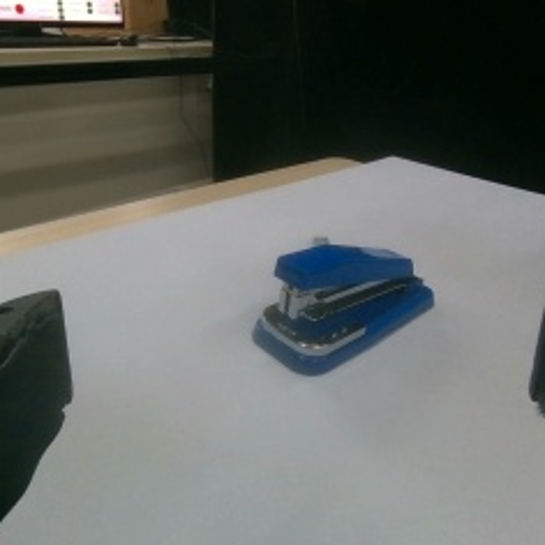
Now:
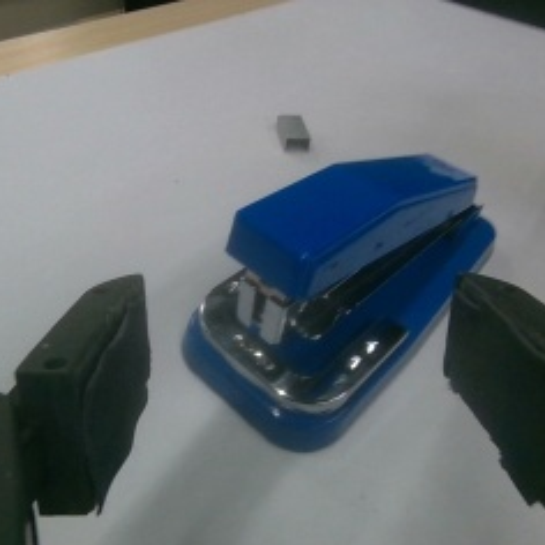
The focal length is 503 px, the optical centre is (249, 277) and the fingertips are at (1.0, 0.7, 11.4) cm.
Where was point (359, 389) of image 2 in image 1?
[339, 348]
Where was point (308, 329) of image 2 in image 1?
[310, 316]
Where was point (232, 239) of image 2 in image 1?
[276, 269]
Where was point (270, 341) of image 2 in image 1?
[292, 317]
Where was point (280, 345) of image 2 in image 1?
[296, 320]
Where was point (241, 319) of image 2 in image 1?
[281, 311]
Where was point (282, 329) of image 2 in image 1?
[297, 310]
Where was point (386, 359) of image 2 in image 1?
[355, 338]
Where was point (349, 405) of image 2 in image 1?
[334, 355]
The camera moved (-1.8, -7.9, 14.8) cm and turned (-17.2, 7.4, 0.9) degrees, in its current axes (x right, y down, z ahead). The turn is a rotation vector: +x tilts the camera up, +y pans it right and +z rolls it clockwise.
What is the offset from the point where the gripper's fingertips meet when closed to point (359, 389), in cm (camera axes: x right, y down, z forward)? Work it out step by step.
Same point in image 1: (339, 348)
Lens distortion: small
With the camera's turn undone = (339, 348) rotated by (17.2, -7.4, -0.9) degrees = (273, 195)
Parallax in y = 195 − 389 = -194 px
Pixels from centre = 195 − 277 = -82 px
Depth = (focal length × move down − pixels from centre × move ahead) / parallax = (503 × (-7.9) − (-82) × 14.8) / (-194) = (-3973.7 − (-1213.6)) / (-194) = -2760.1 / (-194) = 14.2 cm
Right of the camera = (x − centre x) × depth / focal length = (359 − 249) × 14.2 / 503 = 3.1 cm
Down from the camera = (y − centre y) × depth / focal length = (389 − 277) × 14.2 / 503 = 3.2 cm
From the fingertips = (right, down, depth) − fingertips = (3.1, 3.2, 14.2) − (1.0, 0.7, 11.4) = (2.1, 2.5, 2.8) cm
Would the fingertips close on that exact spot? no
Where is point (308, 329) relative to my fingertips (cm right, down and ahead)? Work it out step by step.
Same point in image 1: (310, 316)
Lens distortion: small
With the camera's turn undone = (310, 316) rotated by (17.2, -7.4, -0.9) degrees = (244, 163)
Parallax in y = 163 − 329 = -166 px
Pixels from centre = 163 − 277 = -114 px
Depth = (focal length × move down − pixels from centre × move ahead) / parallax = (503 × (-7.9) − (-114) × 14.8) / (-166) = (-3973.7 − (-1687.2)) / (-166) = -2286.5 / (-166) = 13.8 cm
Right of the camera = (x − centre x) × depth / focal length = (308 − 249) × 13.8 / 503 = 1.6 cm
Down from the camera = (y − centre y) × depth / focal length = (329 − 277) × 13.8 / 503 = 1.4 cm
From the fingertips = (right, down, depth) − fingertips = (1.6, 1.4, 13.8) − (1.0, 0.7, 11.4) = (0.6, 0.7, 2.4) cm
Would the fingertips close on that exact spot? no
